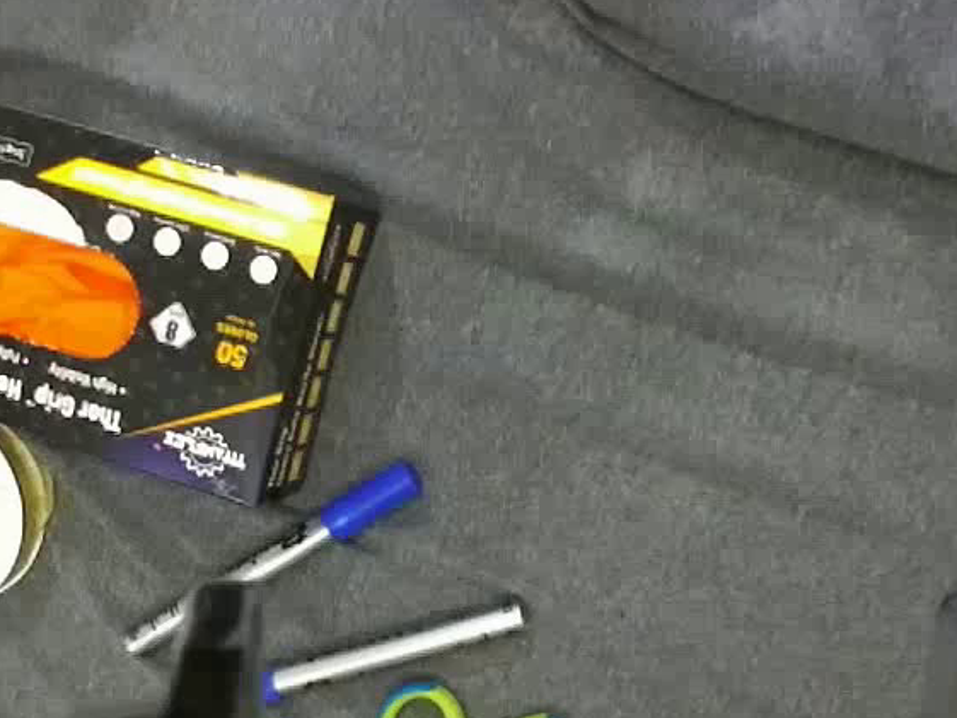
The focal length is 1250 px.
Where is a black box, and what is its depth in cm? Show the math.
Position in the image: (82, 283)
Endpoints: (23, 428), (100, 133)
Size in pixels = sqrt((100 - 23)**2 + (428 - 133)**2) = 305 px
Real size ~ 13.0 cm
Depth = focal length * real size / size in pixels = 1250 * 13.0 / 305 = 53.3 cm
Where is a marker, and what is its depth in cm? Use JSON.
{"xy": [386, 492], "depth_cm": 55.5}
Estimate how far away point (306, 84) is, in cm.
54.5
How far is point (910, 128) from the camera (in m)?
0.482
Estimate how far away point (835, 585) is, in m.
0.526
